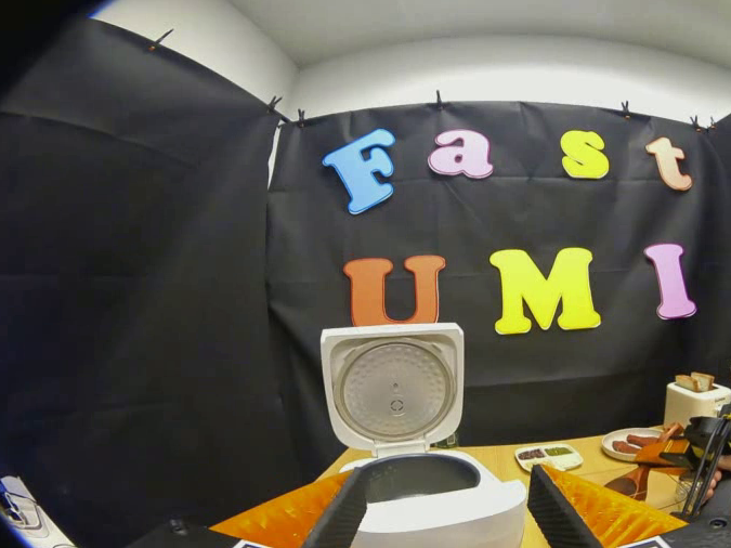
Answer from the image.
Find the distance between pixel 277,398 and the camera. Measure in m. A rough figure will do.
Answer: That's 1.07 metres.
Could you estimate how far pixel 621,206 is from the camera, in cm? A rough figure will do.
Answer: It's roughly 92 centimetres from the lens.
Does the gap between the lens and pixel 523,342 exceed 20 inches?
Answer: yes
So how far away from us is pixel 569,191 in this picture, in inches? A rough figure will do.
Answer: Its depth is about 39 inches.
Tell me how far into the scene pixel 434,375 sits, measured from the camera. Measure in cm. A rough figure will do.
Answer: Estimated at 57 centimetres.
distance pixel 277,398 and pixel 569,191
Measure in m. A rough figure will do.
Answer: About 1.26 metres apart.
